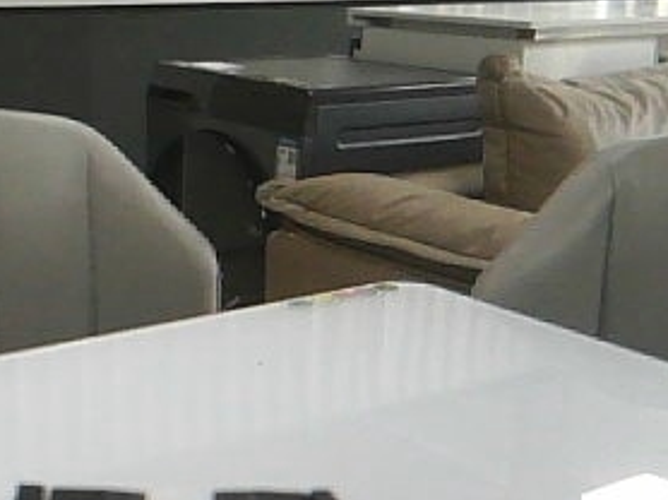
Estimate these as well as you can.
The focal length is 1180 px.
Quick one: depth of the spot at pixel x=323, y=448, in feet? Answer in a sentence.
It's about 2.7 feet away.
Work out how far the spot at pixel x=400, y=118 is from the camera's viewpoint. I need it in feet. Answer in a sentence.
That's 7.5 feet.
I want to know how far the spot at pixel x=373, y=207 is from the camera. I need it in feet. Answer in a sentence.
The depth is 6.4 feet.
